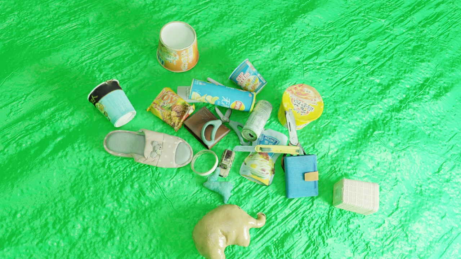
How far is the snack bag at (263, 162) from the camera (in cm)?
106.5
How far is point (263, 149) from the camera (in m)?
1.02
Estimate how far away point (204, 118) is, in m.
1.06
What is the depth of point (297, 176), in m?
1.01
